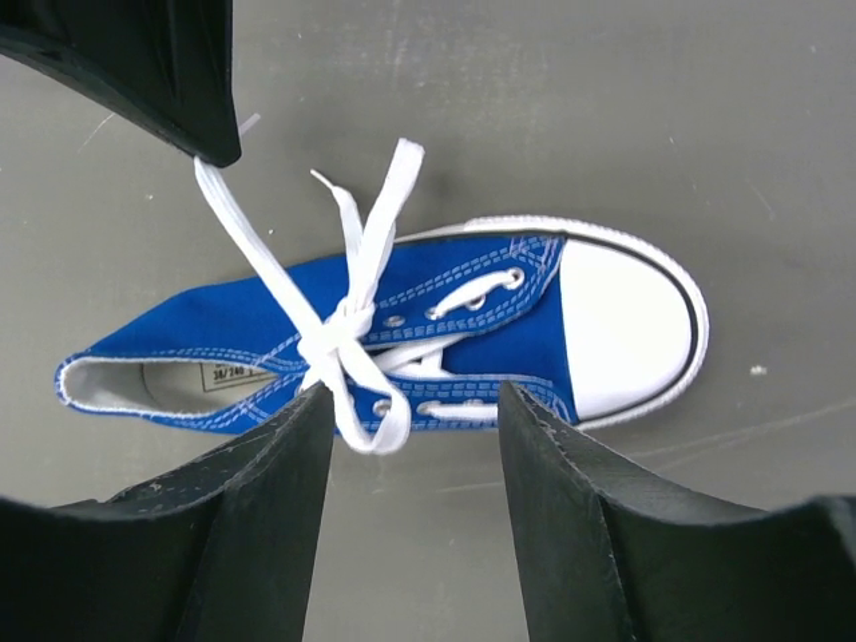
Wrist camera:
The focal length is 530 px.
Prompt: Is the gap between the fingertips and the shoe at (571,310) smaller than 10 cm?
Response: yep

